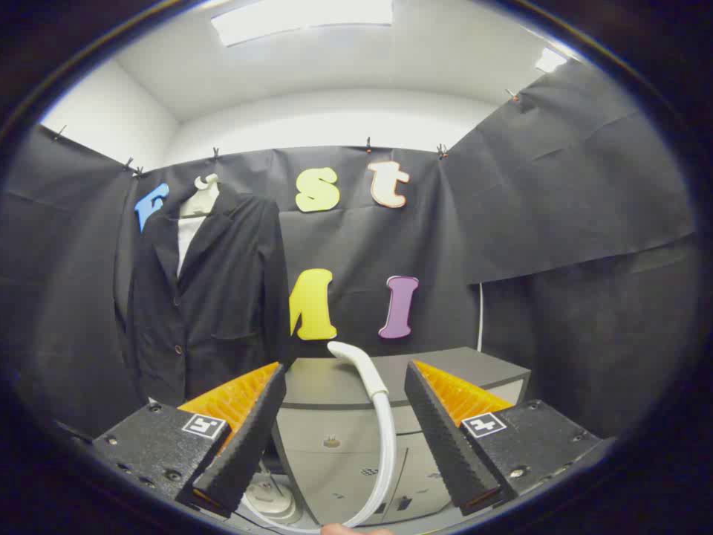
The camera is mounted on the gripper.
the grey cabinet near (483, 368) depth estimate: 42.1 centimetres
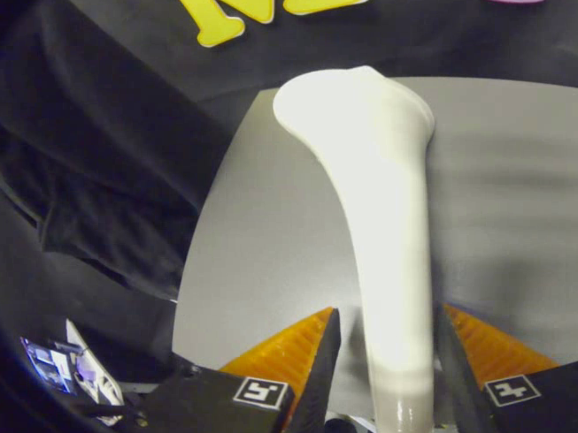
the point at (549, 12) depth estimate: 21.9 centimetres
